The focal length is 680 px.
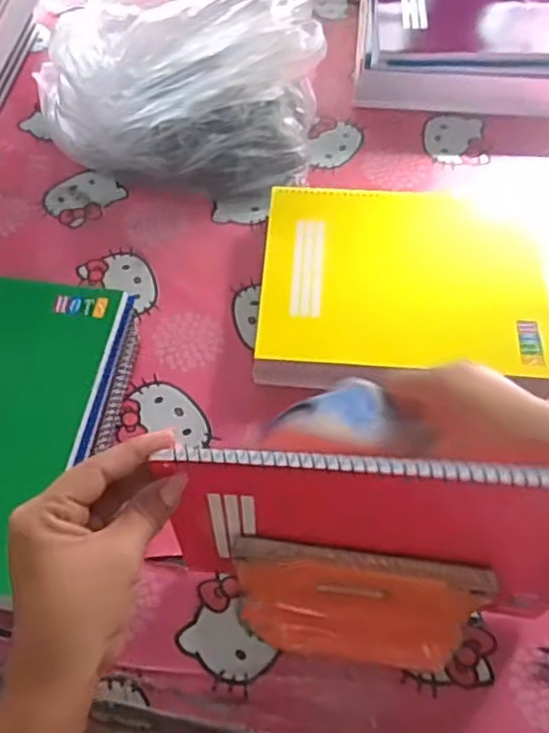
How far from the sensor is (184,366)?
2.018 feet

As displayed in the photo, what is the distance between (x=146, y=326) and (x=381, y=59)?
397 millimetres

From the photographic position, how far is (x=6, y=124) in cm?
77.8

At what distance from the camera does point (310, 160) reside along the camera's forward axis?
2.445 feet

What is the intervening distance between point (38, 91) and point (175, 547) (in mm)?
584

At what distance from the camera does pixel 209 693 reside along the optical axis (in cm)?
47.8

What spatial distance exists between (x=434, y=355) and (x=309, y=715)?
0.955ft

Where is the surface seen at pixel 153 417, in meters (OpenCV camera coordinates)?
(-0.106, 0.044, 0.590)

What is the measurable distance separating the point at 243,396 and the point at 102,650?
31.0 centimetres

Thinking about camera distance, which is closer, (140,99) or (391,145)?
(140,99)

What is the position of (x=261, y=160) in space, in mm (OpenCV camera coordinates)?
(-14, -215, 700)

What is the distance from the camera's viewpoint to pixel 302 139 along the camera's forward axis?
2.372 ft

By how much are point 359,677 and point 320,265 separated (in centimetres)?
33.9

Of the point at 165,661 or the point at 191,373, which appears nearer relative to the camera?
the point at 165,661

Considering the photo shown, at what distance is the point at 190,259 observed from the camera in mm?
679

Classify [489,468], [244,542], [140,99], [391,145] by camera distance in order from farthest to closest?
[391,145] → [140,99] → [244,542] → [489,468]

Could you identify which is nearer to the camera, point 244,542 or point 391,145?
point 244,542

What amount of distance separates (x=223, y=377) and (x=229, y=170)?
0.23 meters

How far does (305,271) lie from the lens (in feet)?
2.04

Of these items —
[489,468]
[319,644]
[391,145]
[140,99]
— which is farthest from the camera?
[391,145]

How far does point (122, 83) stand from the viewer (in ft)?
2.08

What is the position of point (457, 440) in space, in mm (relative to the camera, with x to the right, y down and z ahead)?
(114, 46, 437)

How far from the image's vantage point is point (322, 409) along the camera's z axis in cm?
42.8
